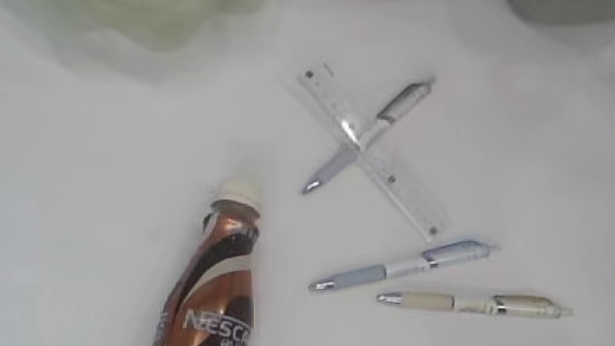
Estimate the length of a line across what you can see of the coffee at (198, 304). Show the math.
Real size ≈ 5.4 cm
Endpoints: (167, 297), (253, 317)
Apparent size = √((253 − 167)² + (317 − 297)²) = 88 px
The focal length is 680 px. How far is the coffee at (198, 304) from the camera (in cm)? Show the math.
Distance = focal length × real size ÷ apparent size = 680 × 5.4 ÷ 88 = 41.7 cm
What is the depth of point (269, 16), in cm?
54.1
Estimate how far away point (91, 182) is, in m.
0.476
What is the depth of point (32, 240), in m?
0.458
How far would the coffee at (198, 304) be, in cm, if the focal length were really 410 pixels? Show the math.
Distance = focal length × real size ÷ apparent size = 410 × 5.4 ÷ 88 = 25.2 cm
